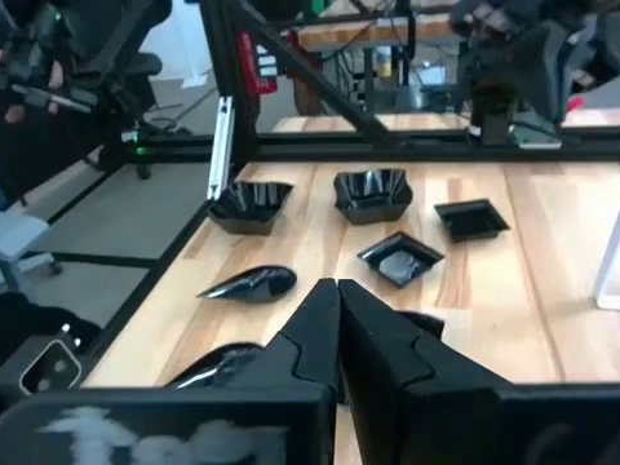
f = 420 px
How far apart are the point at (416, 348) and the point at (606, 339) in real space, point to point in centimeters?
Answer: Around 34.1 centimeters.
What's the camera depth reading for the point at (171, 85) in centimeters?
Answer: It's roughly 385.9 centimeters from the lens.
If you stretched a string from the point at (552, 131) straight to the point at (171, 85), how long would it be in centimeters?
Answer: Best guess: 386.2 centimeters.
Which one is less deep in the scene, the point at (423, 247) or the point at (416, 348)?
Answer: The closer one is the point at (416, 348).
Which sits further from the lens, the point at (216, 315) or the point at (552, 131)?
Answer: The point at (552, 131) is the more distant one.
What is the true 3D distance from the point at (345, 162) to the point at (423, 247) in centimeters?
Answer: They're about 24.1 centimeters apart.
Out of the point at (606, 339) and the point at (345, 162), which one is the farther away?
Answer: The point at (345, 162) is farther.
